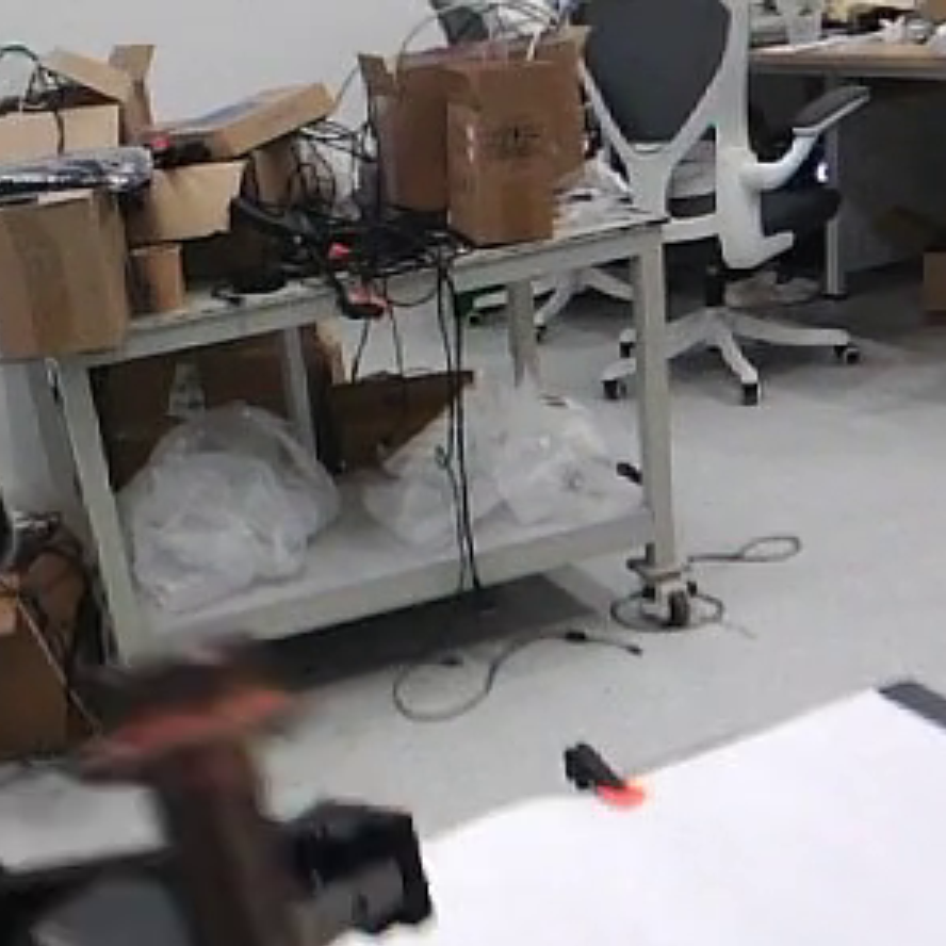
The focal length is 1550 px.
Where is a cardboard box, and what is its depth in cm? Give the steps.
Location: (49, 257)
Opposite edges: (39, 200), (63, 352)
Size in pixels = √((63 − 39)² + (352 − 200)²) = 154 px
True size ≈ 21.5 cm
Distance = focal length × true size ÷ size in pixels = 1550 × 21.5 ÷ 154 = 216.4 cm
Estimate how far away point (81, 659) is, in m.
2.72
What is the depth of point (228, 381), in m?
2.98
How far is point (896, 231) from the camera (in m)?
4.78
